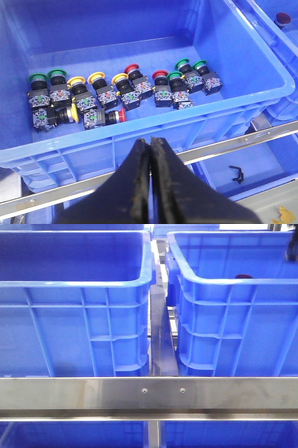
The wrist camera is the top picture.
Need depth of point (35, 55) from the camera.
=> ~20.4 inches
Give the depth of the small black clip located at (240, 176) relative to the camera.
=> ~38.1 inches
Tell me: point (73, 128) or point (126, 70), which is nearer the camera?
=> Point (73, 128)
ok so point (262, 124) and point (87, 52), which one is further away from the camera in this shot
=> Point (87, 52)
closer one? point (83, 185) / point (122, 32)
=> Point (83, 185)
